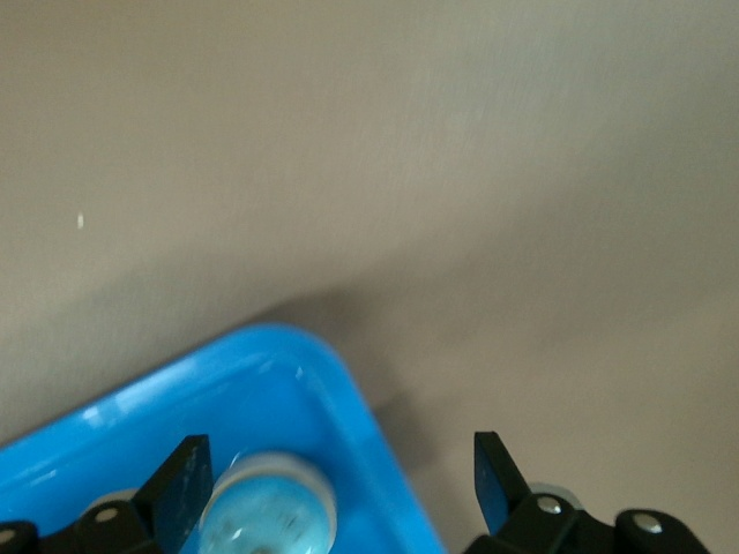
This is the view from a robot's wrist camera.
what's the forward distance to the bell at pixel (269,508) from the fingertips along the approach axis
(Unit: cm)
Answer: 2.5 centimeters.
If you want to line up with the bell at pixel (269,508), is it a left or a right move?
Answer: Left.
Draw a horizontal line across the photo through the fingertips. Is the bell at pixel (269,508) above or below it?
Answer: Below.
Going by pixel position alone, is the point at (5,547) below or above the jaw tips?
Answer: Below.
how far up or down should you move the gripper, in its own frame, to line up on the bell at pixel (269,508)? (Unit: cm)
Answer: Down 4.4 centimeters.
